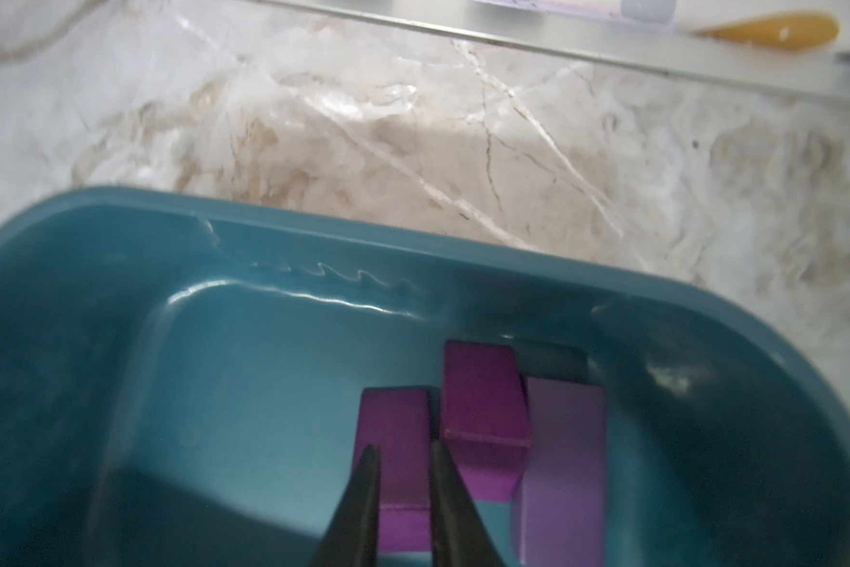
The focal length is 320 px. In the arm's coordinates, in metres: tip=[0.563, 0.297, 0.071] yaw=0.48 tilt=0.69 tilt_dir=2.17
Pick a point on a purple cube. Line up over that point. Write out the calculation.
Purple cube: at (394, 425)
Going straight down, the gripper lands at: (414, 438)
Error right in the picture: about -0.008 m
Error up in the picture: about 0.003 m
Picture right, in the arm's axes = (cos(yaw), sin(yaw)) = (cos(0.48), sin(0.48)) = (0.887, 0.462)
Picture up, in the arm's axes = (-sin(yaw), cos(yaw)) = (-0.462, 0.887)
Move = error right * picture right + error up * picture up = -0.008 * (0.887, 0.462) + 0.003 * (-0.462, 0.887) = (-0.008, -0.001) m
Goal = tip + move = (0.563, 0.297) + (-0.008, -0.001) = (0.555, 0.296) m
Length of the move = sqrt((-0.008)^2 + (-0.001)^2) = 0.008 m
Lined up already (within 0.02 m)? 0.008 < 0.02, so yes
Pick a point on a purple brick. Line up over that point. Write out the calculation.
Purple brick: at (558, 505)
Going straight down, the gripper lands at: (414, 438)
Error right in the picture: about 0.050 m
Error up in the picture: about -0.019 m
Picture right, in the arm's axes = (cos(yaw), sin(yaw)) = (cos(0.48), sin(0.48)) = (0.887, 0.462)
Picture up, in the arm's axes = (-sin(yaw), cos(yaw)) = (-0.462, 0.887)
Move = error right * picture right + error up * picture up = 0.050 * (0.887, 0.462) + (-0.019) * (-0.462, 0.887) = (0.053, 0.006) m
Goal = tip + move = (0.563, 0.297) + (0.053, 0.006) = (0.616, 0.303) m
Length of the move = sqrt(0.053^2 + 0.006^2) = 0.053 m
Lined up already (within 0.02 m)? 0.053 >= 0.02, so no
